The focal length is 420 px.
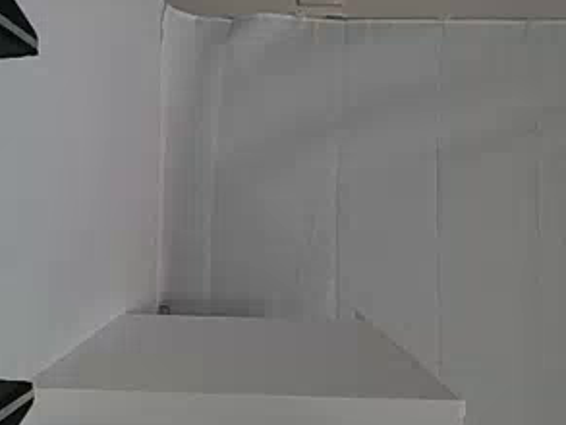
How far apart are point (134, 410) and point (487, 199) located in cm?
89.9

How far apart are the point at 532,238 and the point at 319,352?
0.730 m

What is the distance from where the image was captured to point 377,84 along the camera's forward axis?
994mm

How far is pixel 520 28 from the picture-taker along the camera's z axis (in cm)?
102.9

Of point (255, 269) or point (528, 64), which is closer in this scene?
point (255, 269)

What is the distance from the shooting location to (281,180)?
0.963 m

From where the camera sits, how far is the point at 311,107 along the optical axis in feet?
3.207

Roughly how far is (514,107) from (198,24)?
0.759 meters

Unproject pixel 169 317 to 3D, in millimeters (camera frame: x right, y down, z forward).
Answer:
(-182, 167, 645)

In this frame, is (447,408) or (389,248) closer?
(447,408)

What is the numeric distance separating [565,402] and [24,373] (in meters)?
1.112

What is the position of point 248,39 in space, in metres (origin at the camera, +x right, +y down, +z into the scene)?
(-0.084, -0.403, 0.972)

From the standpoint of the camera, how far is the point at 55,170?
426 mm

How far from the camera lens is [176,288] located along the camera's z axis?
0.924 meters

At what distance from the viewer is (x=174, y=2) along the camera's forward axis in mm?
1019

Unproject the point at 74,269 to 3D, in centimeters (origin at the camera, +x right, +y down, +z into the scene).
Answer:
(-25.2, 6.9, 47.7)

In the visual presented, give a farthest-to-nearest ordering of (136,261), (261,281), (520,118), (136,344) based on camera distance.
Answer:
(520,118) → (261,281) → (136,261) → (136,344)

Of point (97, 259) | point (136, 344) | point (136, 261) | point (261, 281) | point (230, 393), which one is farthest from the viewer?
point (261, 281)

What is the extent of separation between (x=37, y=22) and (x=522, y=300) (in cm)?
106.4

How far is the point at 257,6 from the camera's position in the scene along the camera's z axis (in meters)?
1.085

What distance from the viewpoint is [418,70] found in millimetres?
1003

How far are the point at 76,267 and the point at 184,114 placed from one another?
54.6 centimetres

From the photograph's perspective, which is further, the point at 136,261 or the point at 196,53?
the point at 196,53
